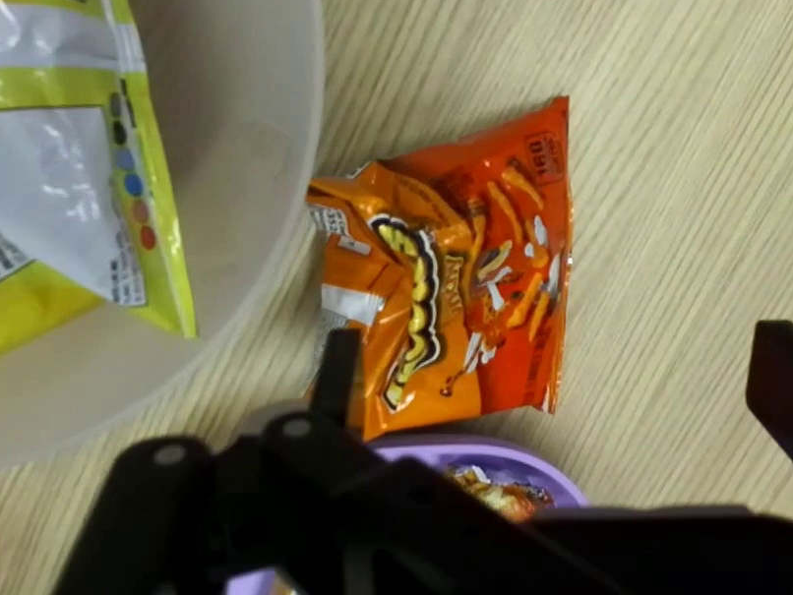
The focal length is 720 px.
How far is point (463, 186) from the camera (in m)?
0.214
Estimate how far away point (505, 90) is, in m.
0.256
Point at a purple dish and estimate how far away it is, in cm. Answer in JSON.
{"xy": [444, 450], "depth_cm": 25.8}
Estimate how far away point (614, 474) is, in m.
0.311
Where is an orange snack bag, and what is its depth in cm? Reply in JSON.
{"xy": [444, 222], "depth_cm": 20.4}
